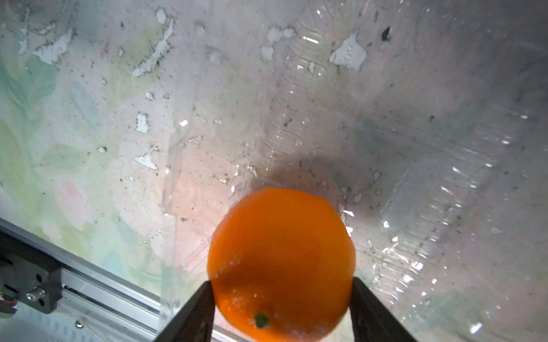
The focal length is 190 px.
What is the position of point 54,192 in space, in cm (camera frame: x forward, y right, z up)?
(15.8, -18.3, -1.3)

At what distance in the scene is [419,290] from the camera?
0.133 metres

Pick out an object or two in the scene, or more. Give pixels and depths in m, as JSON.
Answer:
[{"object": "orange", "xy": [281, 251], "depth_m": 0.079}]

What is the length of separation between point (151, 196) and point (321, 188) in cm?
12.4

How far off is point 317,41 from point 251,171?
0.077 m

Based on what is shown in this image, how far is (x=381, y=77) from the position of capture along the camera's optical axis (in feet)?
0.321

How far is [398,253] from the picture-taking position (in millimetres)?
127

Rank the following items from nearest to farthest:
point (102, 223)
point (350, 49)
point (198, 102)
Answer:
point (350, 49) → point (198, 102) → point (102, 223)

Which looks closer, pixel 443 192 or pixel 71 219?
pixel 443 192

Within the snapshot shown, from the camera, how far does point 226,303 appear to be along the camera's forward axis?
83mm

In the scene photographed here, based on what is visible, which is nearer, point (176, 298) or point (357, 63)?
point (357, 63)

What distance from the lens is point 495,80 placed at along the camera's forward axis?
9.1 cm

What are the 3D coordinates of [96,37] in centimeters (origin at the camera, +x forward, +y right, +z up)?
(11.4, -10.7, 7.7)

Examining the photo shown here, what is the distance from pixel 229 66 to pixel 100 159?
0.385 feet

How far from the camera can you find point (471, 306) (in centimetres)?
13.0

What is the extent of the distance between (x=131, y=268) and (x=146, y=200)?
74 mm

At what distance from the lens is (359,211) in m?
0.122

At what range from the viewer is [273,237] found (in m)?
0.081
